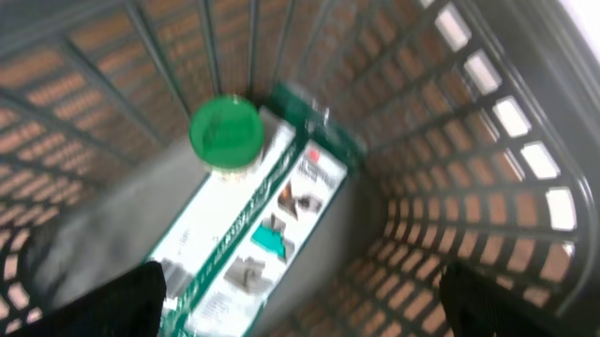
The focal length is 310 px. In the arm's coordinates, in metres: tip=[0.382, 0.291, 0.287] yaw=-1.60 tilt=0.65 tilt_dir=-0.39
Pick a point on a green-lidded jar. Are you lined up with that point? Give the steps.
Green-lidded jar: at (226, 127)
Where the gripper would land if lowered straight down: (242, 230)
Offset right in the image ≈ -0.023 m
Offset up in the image ≈ 0.095 m
Image right, in the arm's axes = (cos(yaw), sin(yaw)) = (cos(-1.60), sin(-1.60)) = (-0.029, -1.000)
Image up, in the arm's axes = (-sin(yaw), cos(yaw)) = (1.000, -0.029)
Move = offset right · image right + offset up · image up = -0.023 · (-0.029, -1.000) + 0.095 · (1.000, -0.029) = (0.096, 0.020) m
Target = tip + move = (0.382, 0.291) + (0.096, 0.020) = (0.478, 0.311) m
Length of the move = √(0.096² + 0.020²) = 0.098 m
Lined up (within 0.02 m)? 0.098 ≥ 0.02, so no
